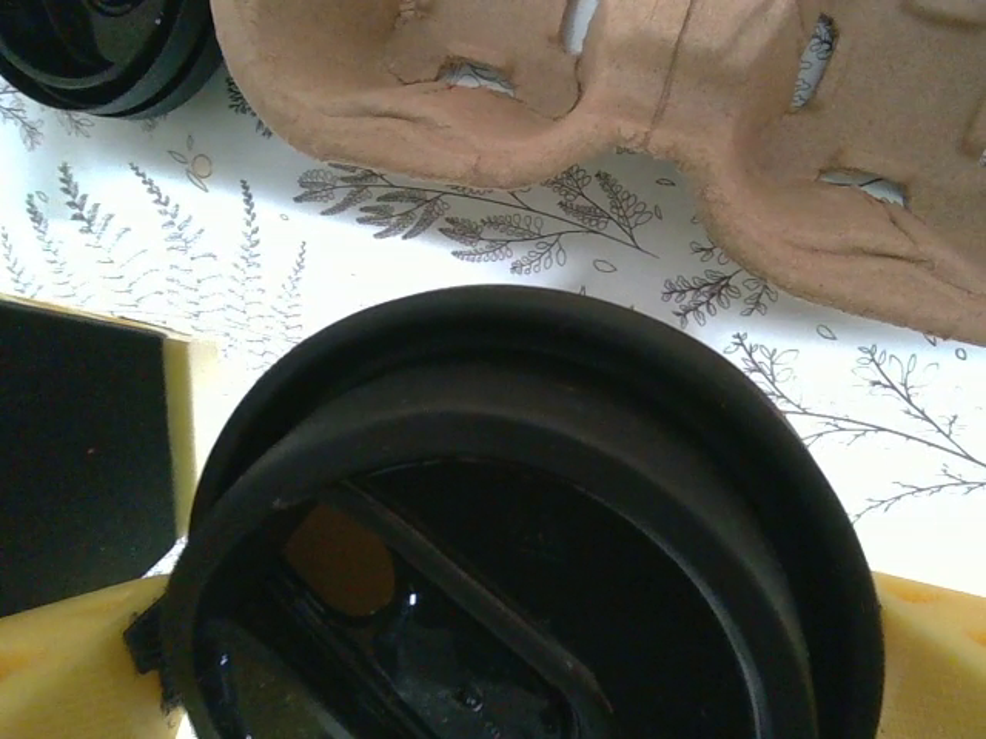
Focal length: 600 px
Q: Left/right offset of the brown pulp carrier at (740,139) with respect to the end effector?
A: 5.1 centimeters to the right
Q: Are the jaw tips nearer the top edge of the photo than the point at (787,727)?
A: yes
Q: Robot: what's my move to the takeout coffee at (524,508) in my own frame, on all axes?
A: 0.2 centimeters to the right / 2.7 centimeters up / 1.2 centimeters back
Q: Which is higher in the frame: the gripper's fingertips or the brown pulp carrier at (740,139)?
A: the brown pulp carrier at (740,139)
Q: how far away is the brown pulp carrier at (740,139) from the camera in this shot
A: about 12.7 centimeters
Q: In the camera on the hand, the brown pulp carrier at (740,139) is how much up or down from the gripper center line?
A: 6.2 centimeters up
